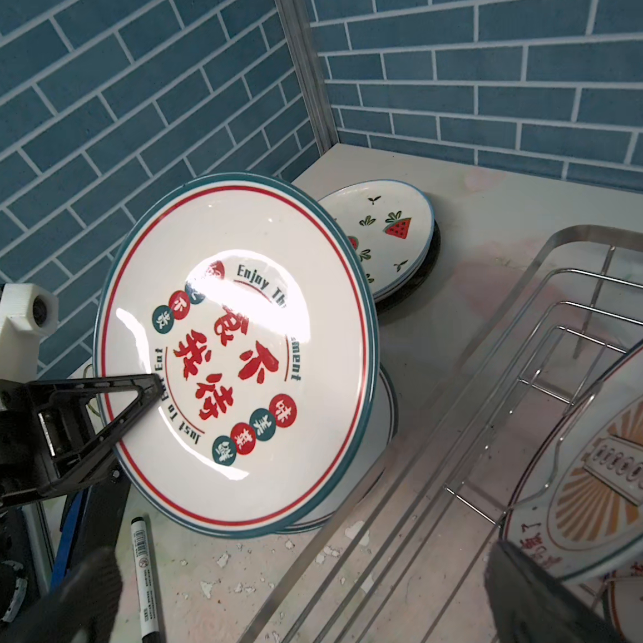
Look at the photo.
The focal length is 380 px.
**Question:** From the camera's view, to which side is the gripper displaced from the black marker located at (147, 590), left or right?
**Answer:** Right

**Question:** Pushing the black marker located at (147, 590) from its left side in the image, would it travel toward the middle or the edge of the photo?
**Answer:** The middle

